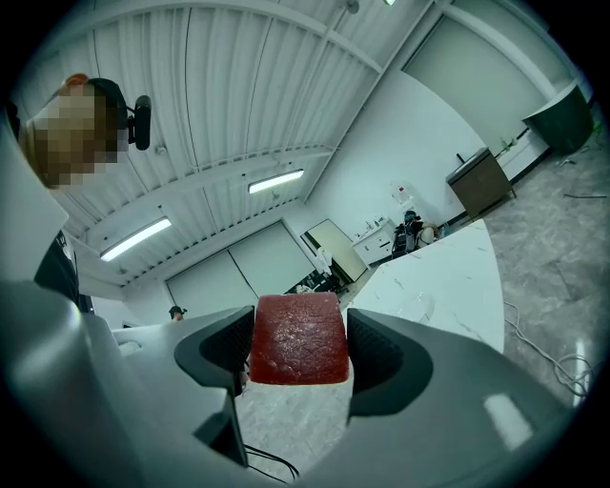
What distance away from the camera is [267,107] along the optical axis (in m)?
1.484

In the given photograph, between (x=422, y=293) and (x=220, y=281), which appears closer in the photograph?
(x=422, y=293)

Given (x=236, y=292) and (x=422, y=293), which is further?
(x=236, y=292)

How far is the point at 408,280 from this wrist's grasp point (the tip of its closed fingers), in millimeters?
689

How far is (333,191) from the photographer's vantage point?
3832 mm

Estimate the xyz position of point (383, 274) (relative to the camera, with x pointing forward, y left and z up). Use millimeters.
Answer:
(821, -513, -223)

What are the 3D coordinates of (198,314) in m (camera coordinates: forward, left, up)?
(2.799, 2.492, -1.796)

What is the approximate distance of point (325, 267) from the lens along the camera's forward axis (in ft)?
10.808

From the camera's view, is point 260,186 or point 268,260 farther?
point 268,260

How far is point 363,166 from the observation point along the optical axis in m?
2.841

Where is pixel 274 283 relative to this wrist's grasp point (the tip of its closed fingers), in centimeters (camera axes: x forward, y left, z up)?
(357.9, 71.4, -111.2)

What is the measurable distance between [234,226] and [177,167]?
2.392 meters

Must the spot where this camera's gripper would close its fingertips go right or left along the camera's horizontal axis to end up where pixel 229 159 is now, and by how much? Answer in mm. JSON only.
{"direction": "left", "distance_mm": 1093}

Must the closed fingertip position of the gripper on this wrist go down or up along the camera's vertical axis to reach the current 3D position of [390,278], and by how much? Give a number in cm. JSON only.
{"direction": "down", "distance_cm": 16.6}

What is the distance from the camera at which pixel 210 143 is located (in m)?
1.459

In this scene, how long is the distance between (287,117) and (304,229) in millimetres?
2983

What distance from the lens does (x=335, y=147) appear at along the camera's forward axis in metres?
2.884

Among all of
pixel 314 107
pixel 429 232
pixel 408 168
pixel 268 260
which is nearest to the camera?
pixel 429 232

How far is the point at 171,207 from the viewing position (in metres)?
1.803

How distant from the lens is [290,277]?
3.880 metres

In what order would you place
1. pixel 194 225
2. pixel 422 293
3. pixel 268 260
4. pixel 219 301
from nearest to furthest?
pixel 422 293 < pixel 194 225 < pixel 219 301 < pixel 268 260

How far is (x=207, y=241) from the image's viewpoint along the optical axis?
329.4 centimetres

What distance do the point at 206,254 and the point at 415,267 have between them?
401.5cm

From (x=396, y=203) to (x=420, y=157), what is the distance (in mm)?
977

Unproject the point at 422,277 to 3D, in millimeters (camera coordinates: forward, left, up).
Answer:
(494, -511, -162)

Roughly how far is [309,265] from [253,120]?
365.2 centimetres

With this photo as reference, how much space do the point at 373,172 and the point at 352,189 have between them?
0.682 meters
